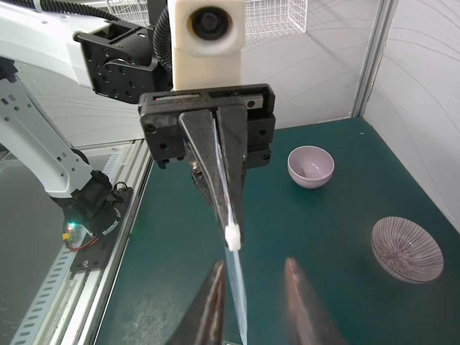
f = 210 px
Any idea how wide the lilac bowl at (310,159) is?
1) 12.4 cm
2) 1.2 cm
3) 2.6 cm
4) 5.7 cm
1)
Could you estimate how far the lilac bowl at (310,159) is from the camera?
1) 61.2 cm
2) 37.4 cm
1)
